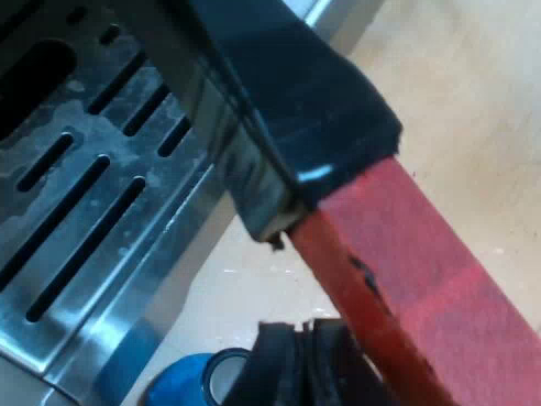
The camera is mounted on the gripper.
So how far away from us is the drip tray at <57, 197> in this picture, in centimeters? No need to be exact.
Its depth is about 24 centimeters.
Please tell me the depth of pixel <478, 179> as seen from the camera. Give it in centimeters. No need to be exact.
It's roughly 37 centimeters from the lens.
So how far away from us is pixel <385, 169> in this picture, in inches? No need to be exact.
I'd estimate 5 inches.
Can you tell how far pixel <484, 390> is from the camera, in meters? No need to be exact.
Depth: 0.11 meters.
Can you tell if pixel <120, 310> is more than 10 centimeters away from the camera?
yep
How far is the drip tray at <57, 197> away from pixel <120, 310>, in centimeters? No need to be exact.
Estimated: 5 centimeters.
